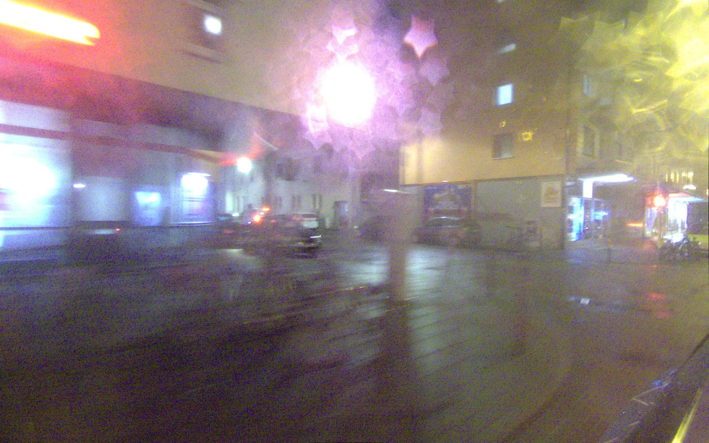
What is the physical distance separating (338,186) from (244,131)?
23857mm

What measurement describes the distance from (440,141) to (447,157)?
1151mm

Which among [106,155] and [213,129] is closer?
[106,155]

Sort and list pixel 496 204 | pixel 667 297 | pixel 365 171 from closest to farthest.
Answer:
1. pixel 667 297
2. pixel 496 204
3. pixel 365 171

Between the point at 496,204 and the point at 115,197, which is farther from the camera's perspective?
the point at 496,204

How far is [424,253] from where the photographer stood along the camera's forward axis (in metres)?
14.0

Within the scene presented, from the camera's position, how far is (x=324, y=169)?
1374 inches

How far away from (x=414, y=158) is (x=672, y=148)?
71.4 feet

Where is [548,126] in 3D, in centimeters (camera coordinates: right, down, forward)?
(984, -435, 1813)

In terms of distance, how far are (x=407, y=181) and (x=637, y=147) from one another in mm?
15088

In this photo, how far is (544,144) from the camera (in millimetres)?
18270

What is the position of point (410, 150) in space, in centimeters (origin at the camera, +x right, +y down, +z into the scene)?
(411, -437, 2493)

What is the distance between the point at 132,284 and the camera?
20.2 ft

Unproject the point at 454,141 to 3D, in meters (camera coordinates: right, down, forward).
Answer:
(6.38, -4.45, 22.26)

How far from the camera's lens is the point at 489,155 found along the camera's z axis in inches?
810

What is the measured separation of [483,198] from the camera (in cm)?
2090

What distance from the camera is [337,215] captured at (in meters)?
33.5

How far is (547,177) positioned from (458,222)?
4.94m

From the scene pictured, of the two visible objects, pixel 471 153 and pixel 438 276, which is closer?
pixel 438 276

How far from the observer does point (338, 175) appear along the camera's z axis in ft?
109

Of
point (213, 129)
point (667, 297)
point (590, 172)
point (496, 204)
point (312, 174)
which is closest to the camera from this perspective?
point (667, 297)

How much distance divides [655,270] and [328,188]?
2630cm

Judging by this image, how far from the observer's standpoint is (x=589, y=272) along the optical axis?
9706 millimetres
